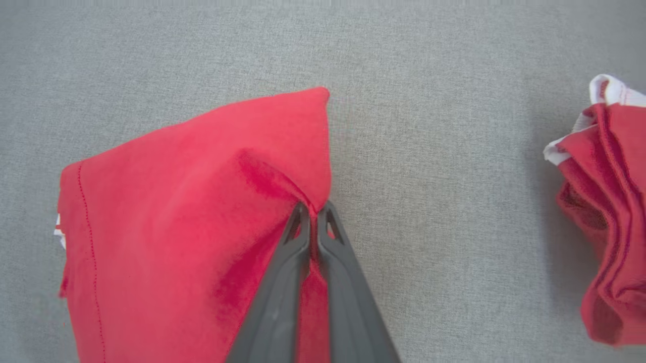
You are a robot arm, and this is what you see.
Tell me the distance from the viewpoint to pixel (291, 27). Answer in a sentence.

The scene depth at pixel (291, 27) is 22.7 cm.

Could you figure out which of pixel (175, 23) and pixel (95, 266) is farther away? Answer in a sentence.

When pixel (175, 23) and pixel (95, 266) are compared by camera distance, the farther is pixel (175, 23).

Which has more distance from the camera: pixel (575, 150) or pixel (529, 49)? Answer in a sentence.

Comparing how far pixel (529, 49) and pixel (575, 150) are from the camera, the farther is pixel (529, 49).

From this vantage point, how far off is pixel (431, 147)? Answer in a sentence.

The camera sees pixel (431, 147) at a depth of 19.2 cm.

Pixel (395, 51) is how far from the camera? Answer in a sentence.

Pixel (395, 51) has a depth from the camera of 21.7 cm.

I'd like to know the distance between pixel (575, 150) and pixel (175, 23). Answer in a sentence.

Pixel (575, 150) and pixel (175, 23) are 33.5 cm apart.

